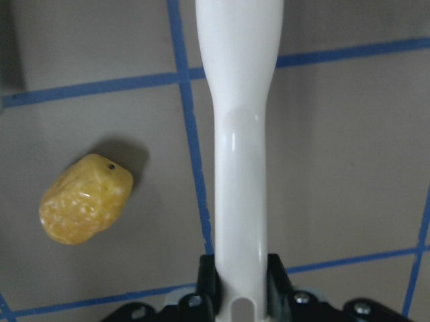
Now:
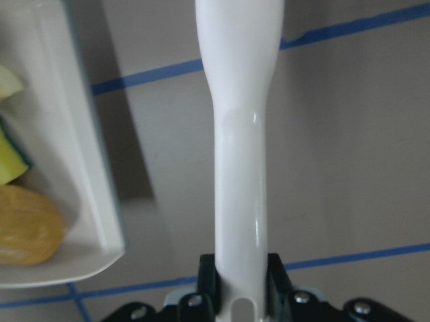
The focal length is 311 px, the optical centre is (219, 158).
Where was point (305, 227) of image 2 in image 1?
hidden
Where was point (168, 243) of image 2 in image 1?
[118, 258]
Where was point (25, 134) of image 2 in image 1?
out of view
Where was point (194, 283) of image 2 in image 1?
[144, 297]
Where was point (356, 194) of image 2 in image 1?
[309, 212]
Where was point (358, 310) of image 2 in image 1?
on the gripper
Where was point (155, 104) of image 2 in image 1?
[113, 115]
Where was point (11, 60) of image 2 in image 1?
out of view
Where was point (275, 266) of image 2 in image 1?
on the gripper
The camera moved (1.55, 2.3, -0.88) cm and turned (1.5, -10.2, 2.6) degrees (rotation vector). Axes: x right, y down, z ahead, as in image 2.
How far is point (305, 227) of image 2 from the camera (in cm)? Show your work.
Same point in image 1: hidden, so can't triangulate
Depth by eye ≈ 33.2 cm
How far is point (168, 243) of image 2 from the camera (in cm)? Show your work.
Same point in image 1: (118, 258)
Lens distortion: small
Corrected for the turn = (118, 258) rotated by (-1.5, 10.2, -2.6) degrees = (180, 266)
Disparity in y = 266 - 243 = 23 px
Pixels from centre = 266 - 158 = 108 px
Depth = (focal length * move down - pixels from centre * move ahead) / disparity = (311 * 2.3 - 108 * (-0.88)) / 23 = (715.3 - (-95.04)) / 23 = 810.34 / 23 = 35.2 cm
